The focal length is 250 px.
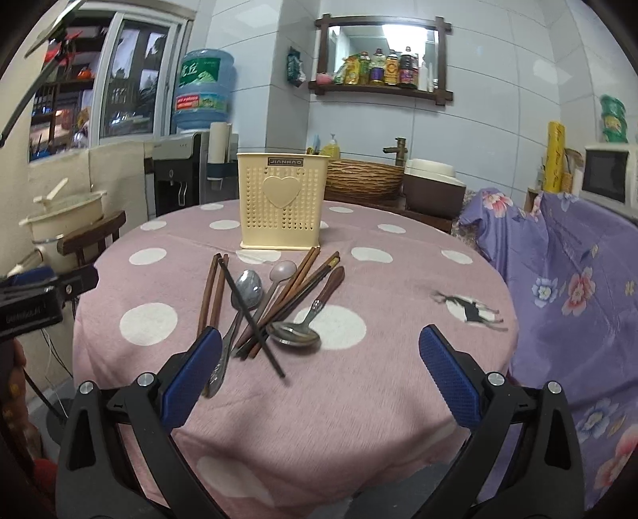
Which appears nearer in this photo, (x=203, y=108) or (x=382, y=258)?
(x=382, y=258)

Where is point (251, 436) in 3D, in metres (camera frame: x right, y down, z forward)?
(-0.043, 0.112, 0.119)

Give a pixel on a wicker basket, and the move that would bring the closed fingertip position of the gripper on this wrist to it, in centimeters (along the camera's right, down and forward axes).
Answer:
[364, 176], offset (16.3, -33.5, 72.8)

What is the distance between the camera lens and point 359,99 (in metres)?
1.106

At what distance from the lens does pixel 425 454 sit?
117mm

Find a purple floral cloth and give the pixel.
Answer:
[566, 280]

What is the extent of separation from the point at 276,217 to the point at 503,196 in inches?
31.20

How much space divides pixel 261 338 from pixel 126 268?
0.887 ft

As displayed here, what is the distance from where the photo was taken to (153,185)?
94.7 centimetres

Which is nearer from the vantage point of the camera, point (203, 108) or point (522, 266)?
point (522, 266)

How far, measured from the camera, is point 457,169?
3.473 ft

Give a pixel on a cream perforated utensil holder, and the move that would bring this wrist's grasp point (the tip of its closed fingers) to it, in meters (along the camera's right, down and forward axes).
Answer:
(282, 204), offset (-0.058, -0.119, 0.240)

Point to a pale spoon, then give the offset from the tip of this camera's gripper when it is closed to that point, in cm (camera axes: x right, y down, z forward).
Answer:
(282, 272), offset (-4.7, -1.9, 17.4)

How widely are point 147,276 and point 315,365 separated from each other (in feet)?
0.847

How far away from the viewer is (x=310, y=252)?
382 millimetres

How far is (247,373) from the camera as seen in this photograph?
0.553 ft

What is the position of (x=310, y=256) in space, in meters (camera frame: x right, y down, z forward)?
(-0.015, -0.002, 0.373)

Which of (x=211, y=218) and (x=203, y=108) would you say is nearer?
(x=211, y=218)

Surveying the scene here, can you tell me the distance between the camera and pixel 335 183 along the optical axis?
920mm

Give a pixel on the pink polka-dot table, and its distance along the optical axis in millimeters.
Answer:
(378, 383), 168 millimeters

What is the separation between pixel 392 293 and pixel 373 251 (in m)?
0.135

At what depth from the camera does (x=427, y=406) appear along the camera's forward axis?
146 mm

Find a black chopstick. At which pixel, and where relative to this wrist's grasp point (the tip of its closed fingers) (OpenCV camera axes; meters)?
[251, 319], offset (-0.061, 0.019, 0.078)
